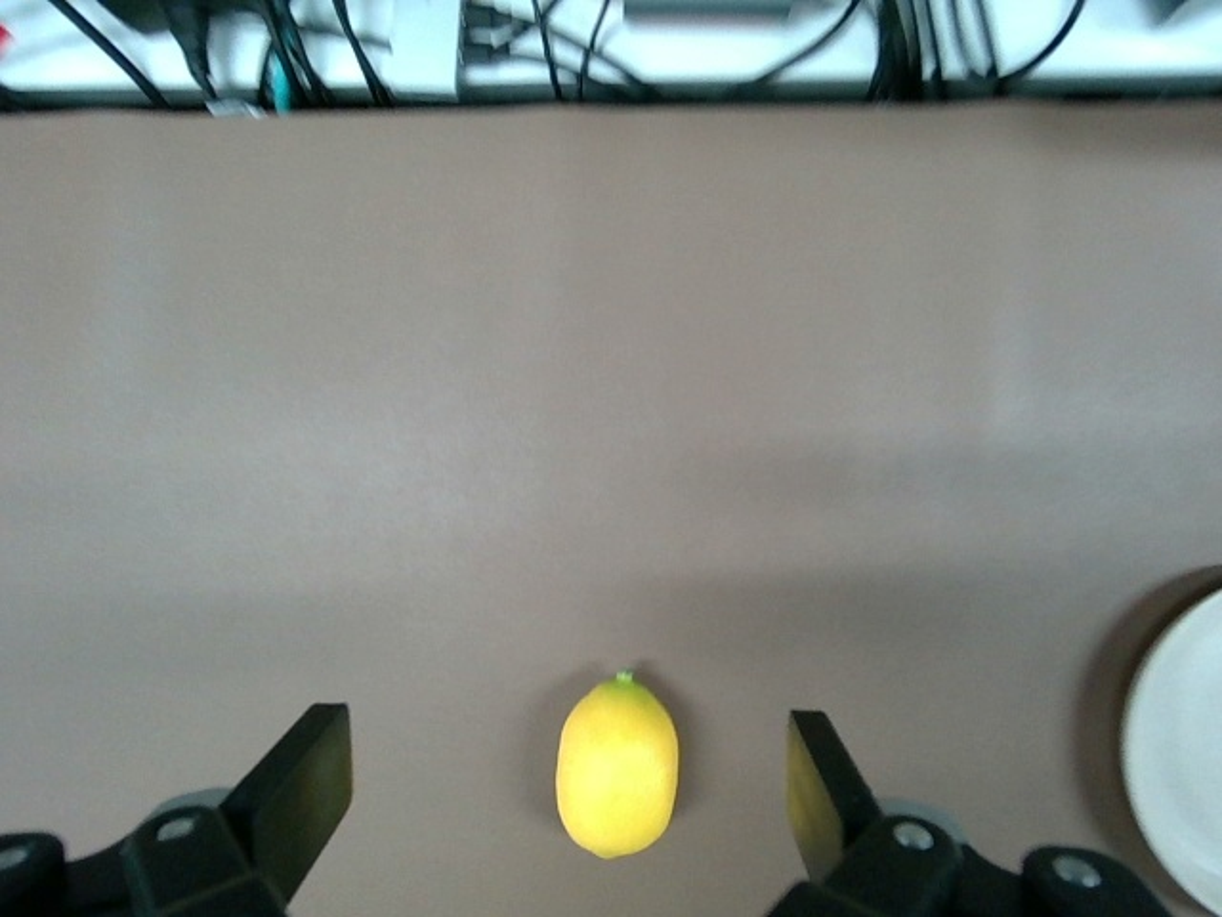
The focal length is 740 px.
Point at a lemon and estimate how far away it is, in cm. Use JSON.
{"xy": [617, 763], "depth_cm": 35.6}
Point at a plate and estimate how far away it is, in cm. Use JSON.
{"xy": [1173, 711], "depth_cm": 39.1}
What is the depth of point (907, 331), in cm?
41.2
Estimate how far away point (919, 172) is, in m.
0.413
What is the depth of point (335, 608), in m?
0.414
